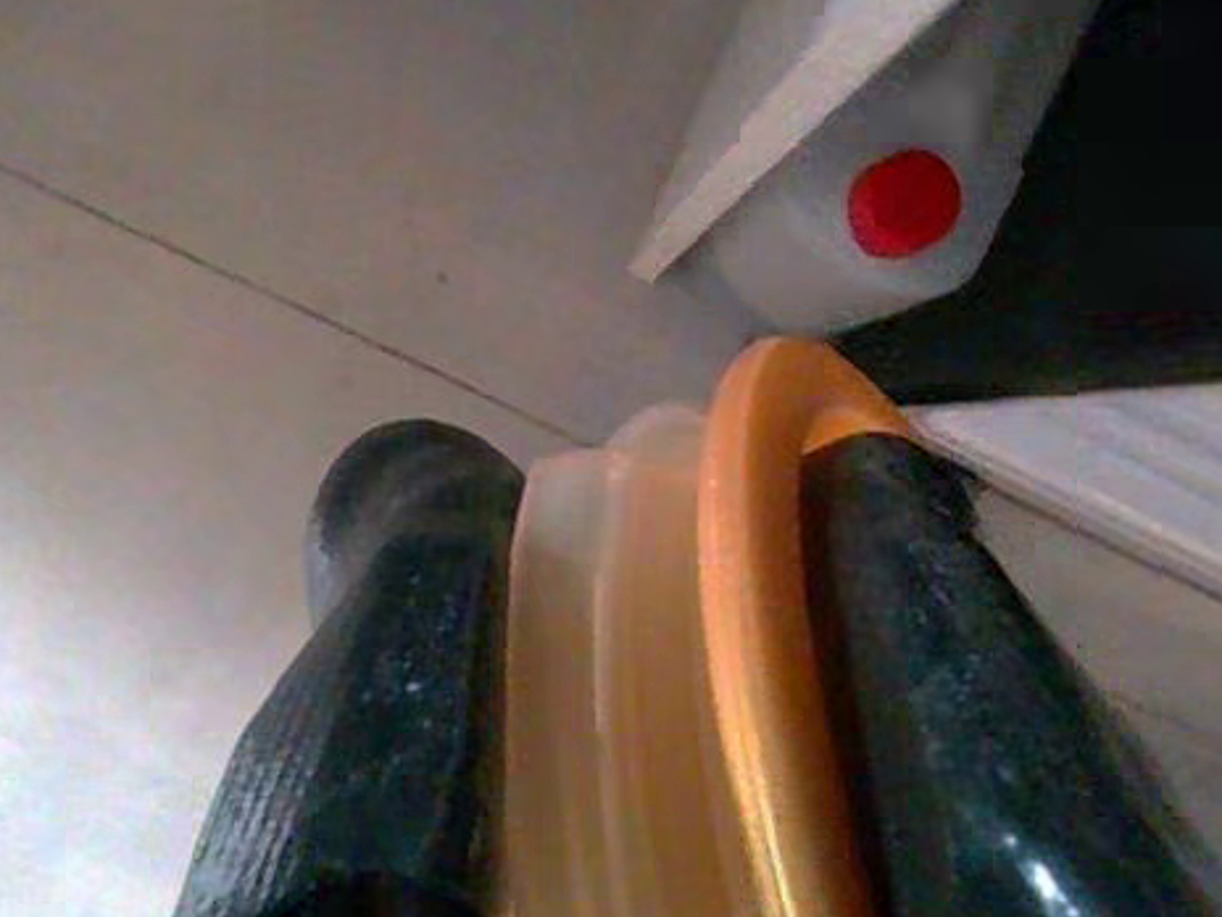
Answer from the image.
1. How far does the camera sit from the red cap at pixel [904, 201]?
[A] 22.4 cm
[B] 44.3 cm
[B] 44.3 cm
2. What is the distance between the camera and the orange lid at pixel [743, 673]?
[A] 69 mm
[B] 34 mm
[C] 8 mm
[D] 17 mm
[A] 69 mm
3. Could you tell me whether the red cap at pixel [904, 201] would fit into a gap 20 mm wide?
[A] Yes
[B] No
[B] No
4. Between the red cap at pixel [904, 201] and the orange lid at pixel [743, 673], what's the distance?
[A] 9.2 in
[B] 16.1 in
[B] 16.1 in
